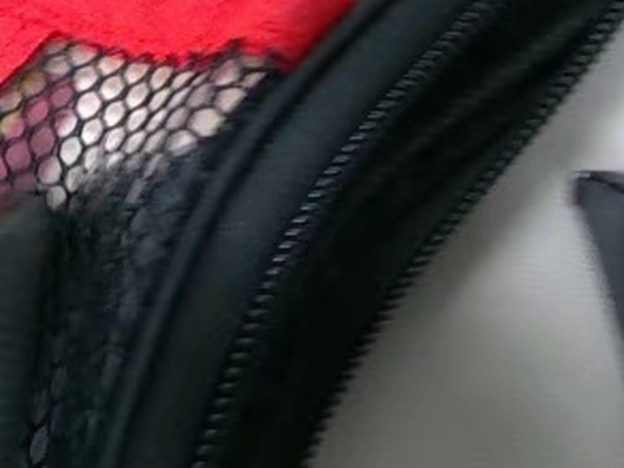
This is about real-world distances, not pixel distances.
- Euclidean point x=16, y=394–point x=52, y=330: 9 mm.
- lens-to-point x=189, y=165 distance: 96 mm.
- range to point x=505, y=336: 103 mm.
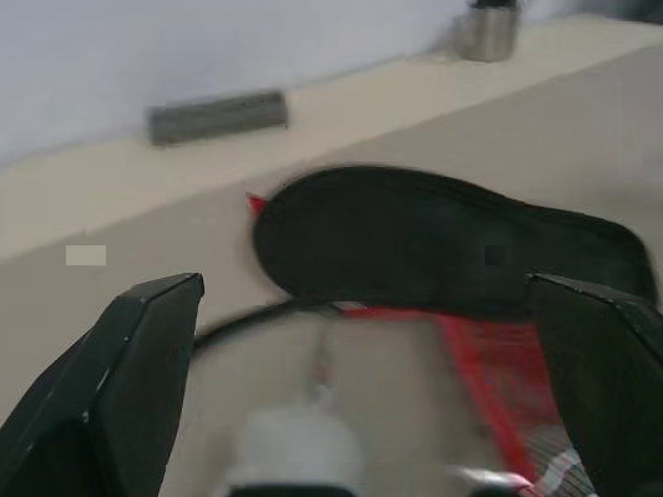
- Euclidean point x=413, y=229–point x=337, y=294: 88 mm.
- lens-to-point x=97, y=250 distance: 399 mm.
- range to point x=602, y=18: 841 mm.
